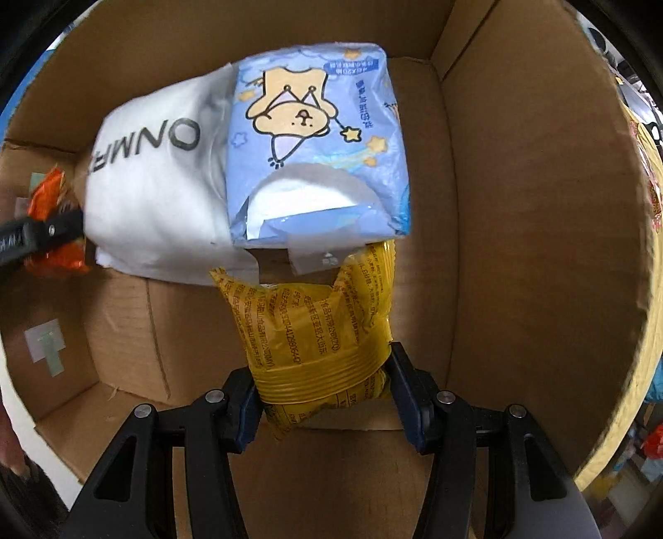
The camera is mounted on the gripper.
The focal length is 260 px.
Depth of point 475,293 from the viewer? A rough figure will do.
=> That's 4 inches.
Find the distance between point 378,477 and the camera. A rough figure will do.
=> 4 inches from the camera.
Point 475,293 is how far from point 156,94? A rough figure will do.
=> Somewhere around 7 inches.
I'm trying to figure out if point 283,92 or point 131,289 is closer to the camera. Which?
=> Should be point 283,92.
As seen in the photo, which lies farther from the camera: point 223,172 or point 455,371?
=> Point 455,371, by depth.
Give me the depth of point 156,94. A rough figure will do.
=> I'd estimate 3 inches.
